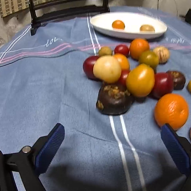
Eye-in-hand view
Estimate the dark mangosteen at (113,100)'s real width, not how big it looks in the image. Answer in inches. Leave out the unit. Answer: 1.9
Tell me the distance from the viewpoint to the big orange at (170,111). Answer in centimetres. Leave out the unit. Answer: 12.5
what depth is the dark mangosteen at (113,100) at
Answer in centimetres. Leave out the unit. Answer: 15.2
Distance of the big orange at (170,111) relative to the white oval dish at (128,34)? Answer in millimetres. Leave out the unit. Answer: 229
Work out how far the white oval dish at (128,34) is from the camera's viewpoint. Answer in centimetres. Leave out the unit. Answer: 28.5
